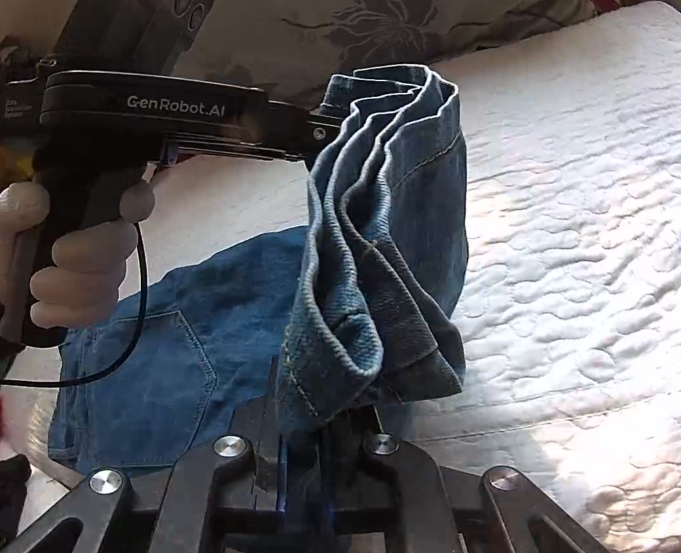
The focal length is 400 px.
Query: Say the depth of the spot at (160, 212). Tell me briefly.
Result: Its depth is about 60.9 cm.
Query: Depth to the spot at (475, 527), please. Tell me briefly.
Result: Depth: 6.6 cm.
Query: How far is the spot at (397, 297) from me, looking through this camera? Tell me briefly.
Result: I'd say 8.9 cm.
